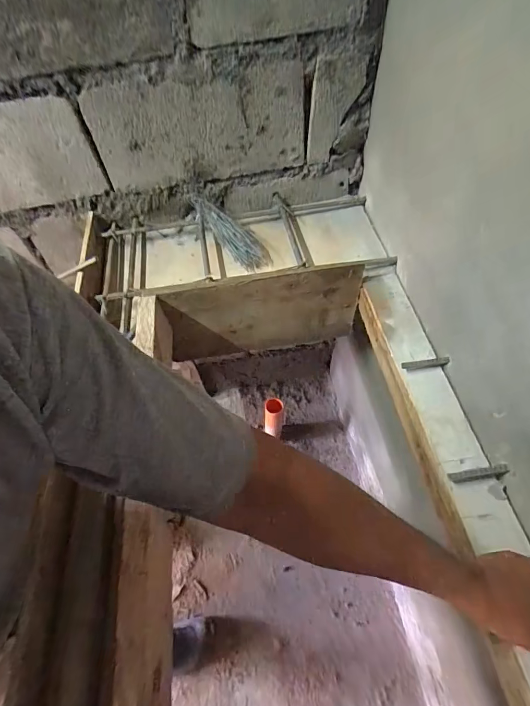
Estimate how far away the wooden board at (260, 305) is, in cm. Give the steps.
Endpoints: (163, 311), (362, 281)
Actual size ≈ 41.0 cm
Apparent size = √((362 − 163)² + (311 − 281)²) = 201 px
Focal length ≈ 380 px
Depth = focal length × actual size ÷ apparent size = 380 × 41.0 ÷ 201 = 77.5 cm
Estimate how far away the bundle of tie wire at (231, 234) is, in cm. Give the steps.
Endpoints: (193, 196), (264, 267)
Actual size ≈ 20.9 cm
Apparent size = √((264 − 193)² + (267 − 196)²) = 100 px
Depth = focal length × actual size ÷ apparent size = 380 × 20.9 ÷ 100 = 79.4 cm
